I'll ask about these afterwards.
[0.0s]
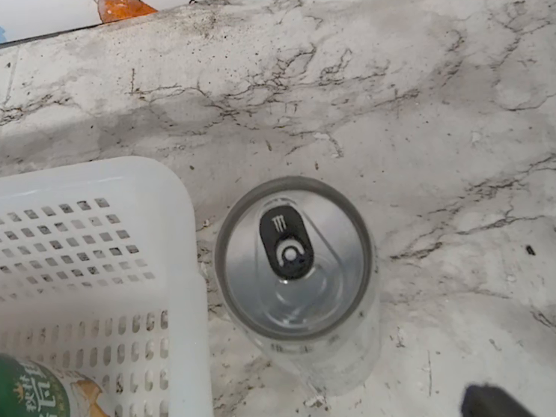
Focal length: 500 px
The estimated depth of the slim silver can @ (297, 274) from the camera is 173 mm.
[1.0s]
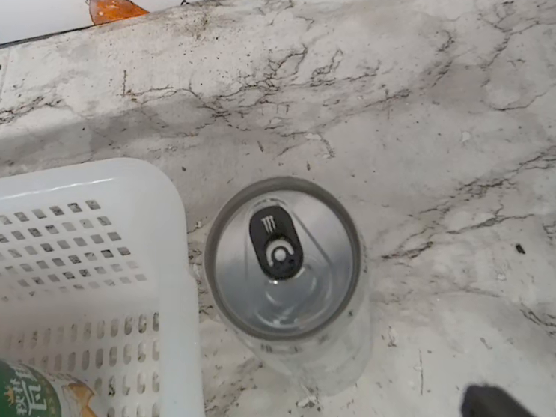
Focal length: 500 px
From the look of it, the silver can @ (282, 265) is 174 mm from the camera.
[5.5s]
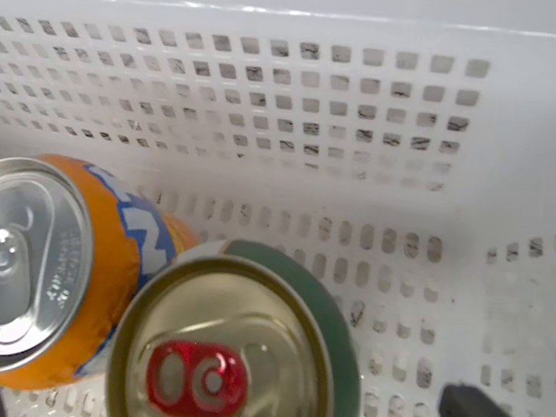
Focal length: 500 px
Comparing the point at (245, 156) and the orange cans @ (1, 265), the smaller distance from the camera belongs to the orange cans @ (1, 265).
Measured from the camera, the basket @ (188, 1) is 162 mm away.
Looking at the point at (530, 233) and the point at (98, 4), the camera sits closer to the point at (98, 4).
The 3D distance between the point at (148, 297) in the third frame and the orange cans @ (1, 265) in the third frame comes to 43 mm.
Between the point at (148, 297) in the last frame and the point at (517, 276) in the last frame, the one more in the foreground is the point at (148, 297) in the last frame.
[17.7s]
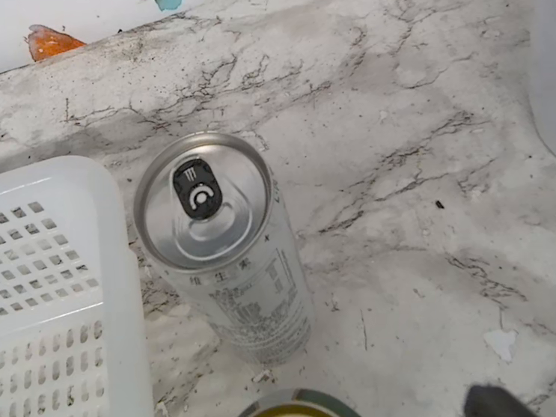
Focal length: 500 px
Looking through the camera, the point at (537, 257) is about 307 mm away.
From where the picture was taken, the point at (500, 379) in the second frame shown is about 289 mm away.
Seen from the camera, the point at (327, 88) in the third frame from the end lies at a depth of 367 mm.
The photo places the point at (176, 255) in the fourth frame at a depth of 179 mm.
